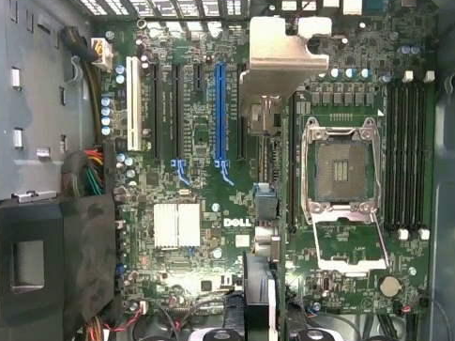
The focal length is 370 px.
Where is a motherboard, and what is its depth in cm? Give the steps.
Location: (207, 186)
Endpoints: (112, 158), (431, 155)
Apparent size = √((431 − 112)² + (158 − 155)²) = 319 px
True size ≈ 30.7 cm
Depth = focal length × true size / apparent size = 370 × 30.7 / 319 = 35.6 cm
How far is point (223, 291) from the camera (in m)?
0.365
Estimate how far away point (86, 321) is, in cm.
29.2
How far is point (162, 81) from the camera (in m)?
0.350
